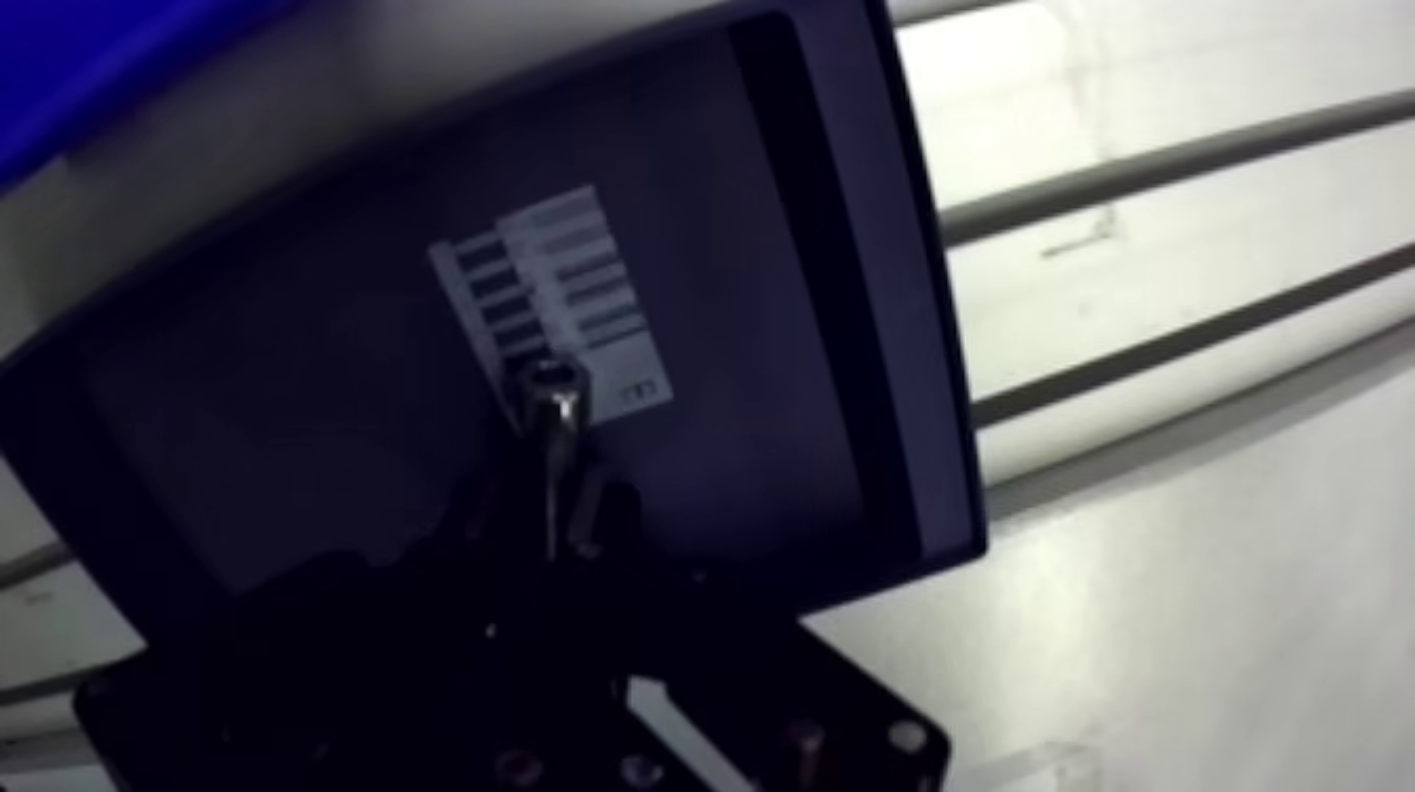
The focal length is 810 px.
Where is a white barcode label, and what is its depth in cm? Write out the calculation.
Location: (537, 287)
Endpoints: (475, 350), (632, 290)
Span in pixels = sqrt((632 - 475)^2 + (350 - 290)^2) = 168 px
Actual span: about 3.5 cm
Depth = focal length * actual span / span in pixels = 810 * 3.5 / 168 = 16.9 cm
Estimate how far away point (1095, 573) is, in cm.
20.9
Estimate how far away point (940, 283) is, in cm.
13.9
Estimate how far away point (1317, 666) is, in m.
0.26
